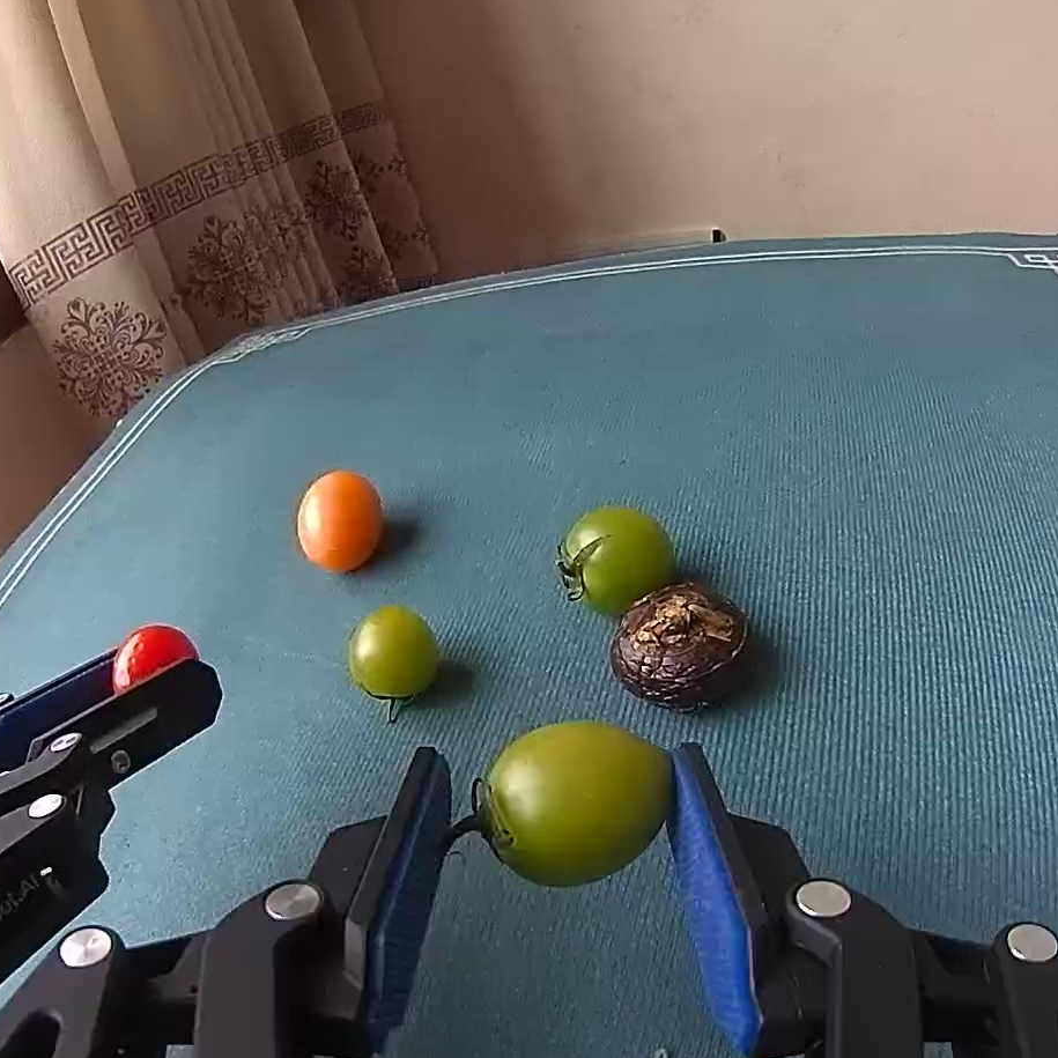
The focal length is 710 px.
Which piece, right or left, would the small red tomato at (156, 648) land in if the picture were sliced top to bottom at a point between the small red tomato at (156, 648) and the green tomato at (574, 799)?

left

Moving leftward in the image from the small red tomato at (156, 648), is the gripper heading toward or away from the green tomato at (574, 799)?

away from

